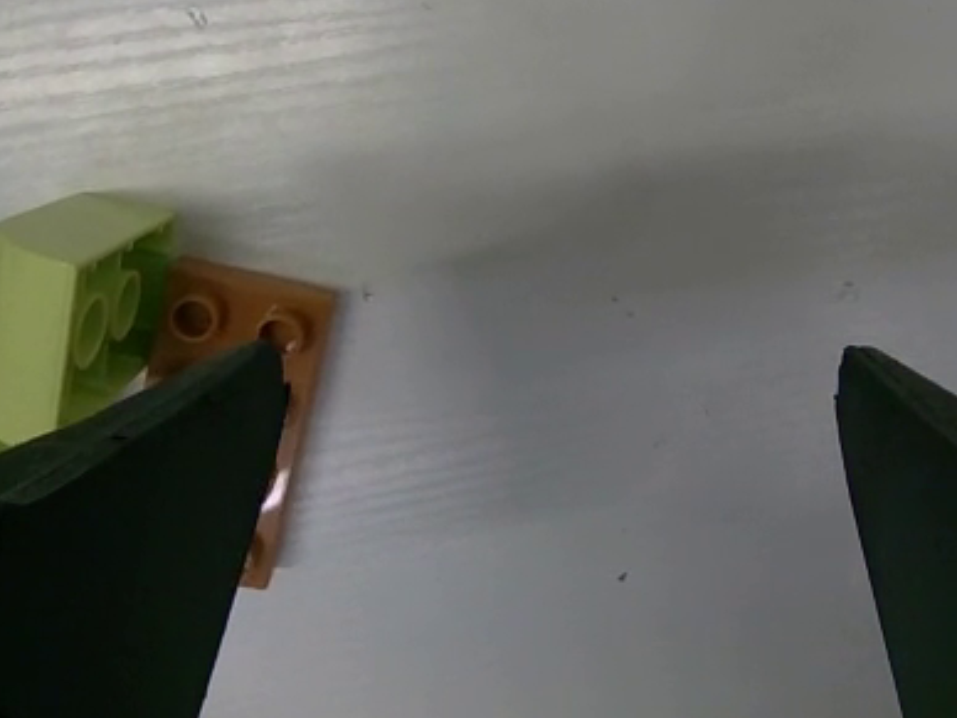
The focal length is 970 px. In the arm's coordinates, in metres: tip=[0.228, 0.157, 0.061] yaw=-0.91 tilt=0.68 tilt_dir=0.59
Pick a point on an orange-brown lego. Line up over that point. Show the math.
Orange-brown lego: at (223, 307)
Going straight down, the gripper lands at: (553, 289)
Gap right in the picture ≈ -0.063 m
Gap up in the picture ≈ 0.001 m
Picture right, in the arm's axes = (cos(yaw), sin(yaw)) = (cos(-0.91), sin(-0.91)) = (0.614, -0.790)
Picture up, in the arm's axes = (-sin(yaw), cos(yaw)) = (0.790, 0.614)
Move = gap right · picture right + gap up · picture up = -0.063 · (0.614, -0.790) + 0.001 · (0.790, 0.614) = (-0.038, 0.050) m
Goal = tip + move = (0.228, 0.157) + (-0.038, 0.050) = (0.190, 0.207) m
Distance to move = √((-0.038)² + 0.050²) = 0.063 m
Lined up already (within 0.02 m)? 0.063 ≥ 0.02, so no
